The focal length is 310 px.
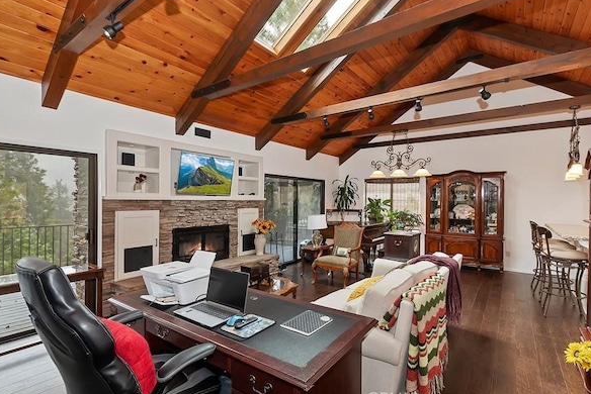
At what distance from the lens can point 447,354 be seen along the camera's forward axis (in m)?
3.02

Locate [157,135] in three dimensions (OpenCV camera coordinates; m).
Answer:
(-1.99, -0.88, 4.38)

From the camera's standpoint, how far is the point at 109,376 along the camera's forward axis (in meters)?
1.21

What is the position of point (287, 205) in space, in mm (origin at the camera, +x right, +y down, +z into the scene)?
(-178, 199, 7196)

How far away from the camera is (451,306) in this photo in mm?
3154

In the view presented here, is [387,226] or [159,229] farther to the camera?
[387,226]

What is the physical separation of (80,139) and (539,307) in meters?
6.37

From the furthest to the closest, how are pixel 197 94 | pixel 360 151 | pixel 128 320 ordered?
pixel 360 151, pixel 197 94, pixel 128 320

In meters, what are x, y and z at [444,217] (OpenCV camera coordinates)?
(3.34, 0.46, 6.84)

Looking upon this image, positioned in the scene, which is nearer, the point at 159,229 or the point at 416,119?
the point at 159,229

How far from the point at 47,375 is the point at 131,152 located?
2.73 m

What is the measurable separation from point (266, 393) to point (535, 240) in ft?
16.7

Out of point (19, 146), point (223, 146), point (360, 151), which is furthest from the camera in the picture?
point (360, 151)

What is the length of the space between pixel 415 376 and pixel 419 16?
9.20 feet

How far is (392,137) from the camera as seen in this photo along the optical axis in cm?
794

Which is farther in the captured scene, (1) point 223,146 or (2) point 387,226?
(2) point 387,226

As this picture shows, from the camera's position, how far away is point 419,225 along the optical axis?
291 inches

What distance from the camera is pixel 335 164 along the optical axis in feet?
28.3

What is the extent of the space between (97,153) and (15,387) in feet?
7.93

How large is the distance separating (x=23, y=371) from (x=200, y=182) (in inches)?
115

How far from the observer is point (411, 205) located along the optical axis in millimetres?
7735

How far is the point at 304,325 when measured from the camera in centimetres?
180

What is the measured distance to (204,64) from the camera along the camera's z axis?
3954 mm
